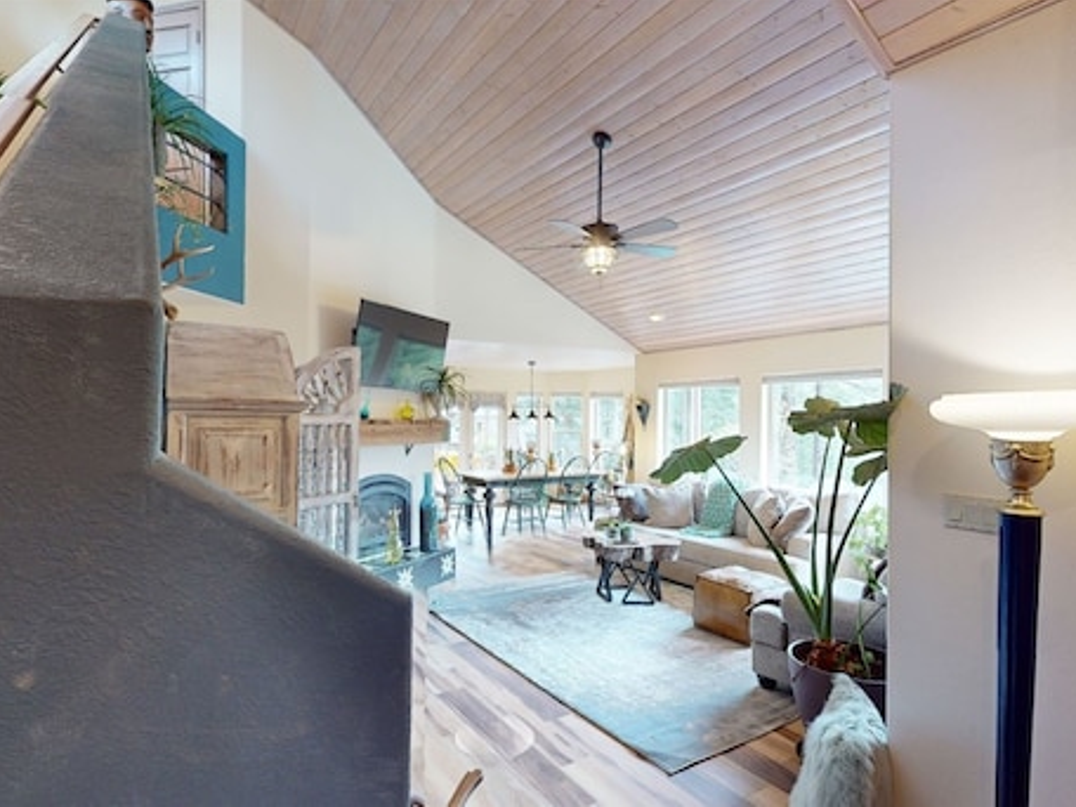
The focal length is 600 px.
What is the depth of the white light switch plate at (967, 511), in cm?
192.5
